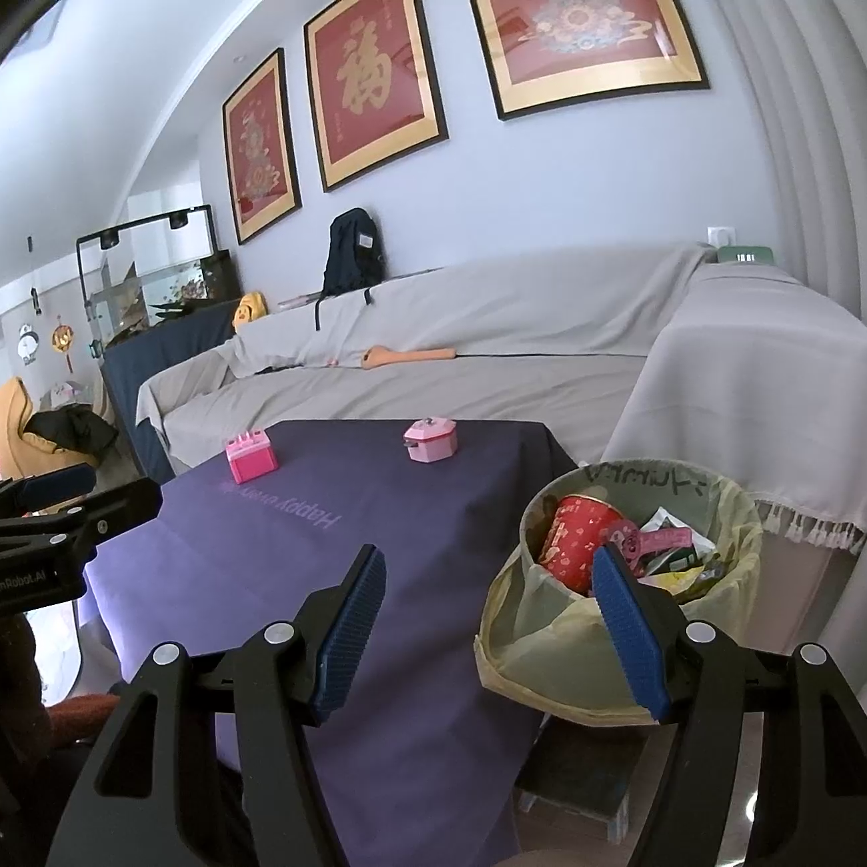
Operator: Is the pink container at (429, 441) more than 10 centimetres wide, edge to edge?
Robot: no
Operator: Which of these is closer to the viewer: the red cup or the pink container at (429, 441)? Reply in plain English.
Robot: Should be the red cup.
Operator: Checking: how far is the pink container at (429, 441) from the red cup at (581, 519) (cm)? Reply in plain English.
Robot: It comes to 22.0 centimetres.
